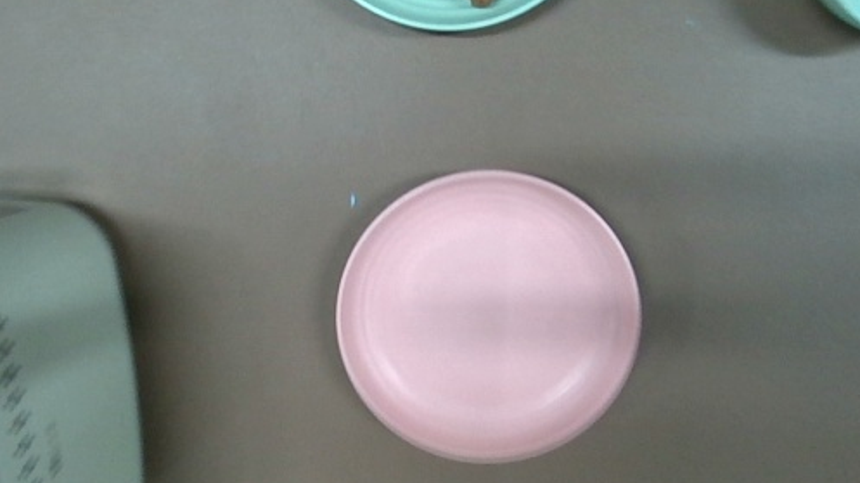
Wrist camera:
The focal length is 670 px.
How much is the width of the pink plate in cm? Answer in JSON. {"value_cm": 20.3}
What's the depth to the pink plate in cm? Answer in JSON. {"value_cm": 46.6}
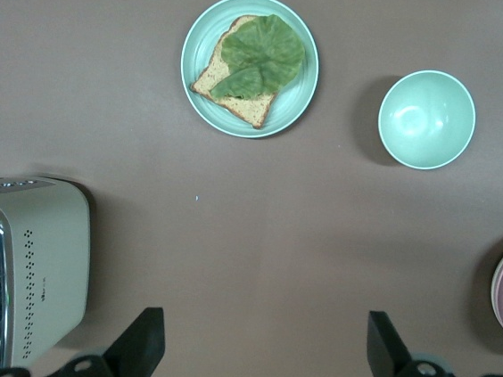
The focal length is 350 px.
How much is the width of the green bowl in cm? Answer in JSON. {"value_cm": 13.7}
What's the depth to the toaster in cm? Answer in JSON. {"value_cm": 44.0}
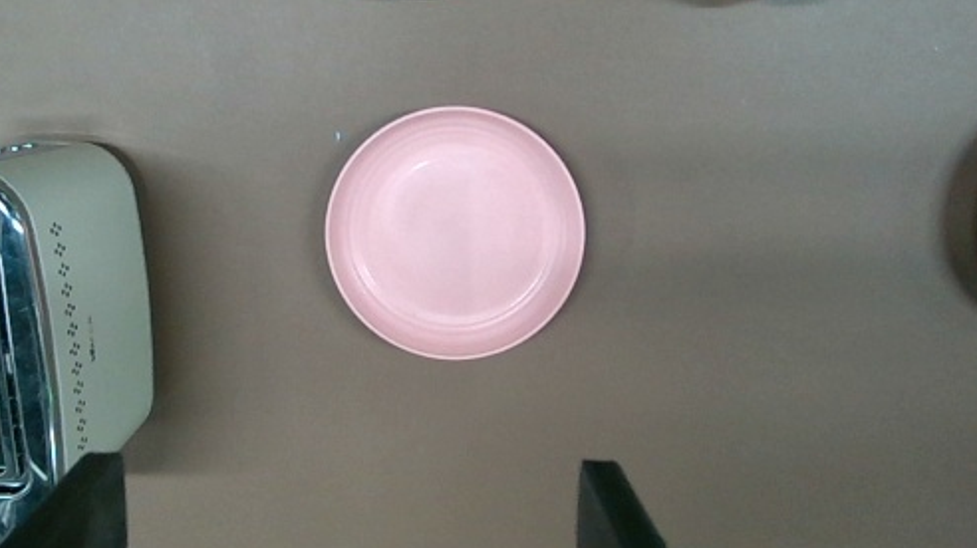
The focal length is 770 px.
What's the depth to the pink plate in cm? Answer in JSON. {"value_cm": 61.5}
